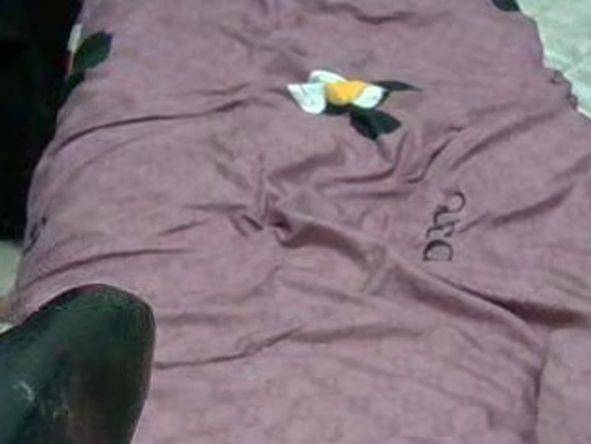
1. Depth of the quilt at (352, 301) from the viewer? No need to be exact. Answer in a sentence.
In camera coordinates, the quilt at (352, 301) has a depth of 0.51m.
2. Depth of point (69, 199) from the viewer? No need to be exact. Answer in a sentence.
In camera coordinates, point (69, 199) has a depth of 0.64m.
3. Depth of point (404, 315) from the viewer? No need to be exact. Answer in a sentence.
In camera coordinates, point (404, 315) has a depth of 0.50m.
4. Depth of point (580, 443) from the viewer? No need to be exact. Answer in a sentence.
In camera coordinates, point (580, 443) has a depth of 0.37m.
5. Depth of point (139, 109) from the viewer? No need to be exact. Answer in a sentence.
In camera coordinates, point (139, 109) has a depth of 0.71m.
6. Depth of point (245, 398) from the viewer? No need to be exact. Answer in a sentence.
In camera coordinates, point (245, 398) has a depth of 0.45m.
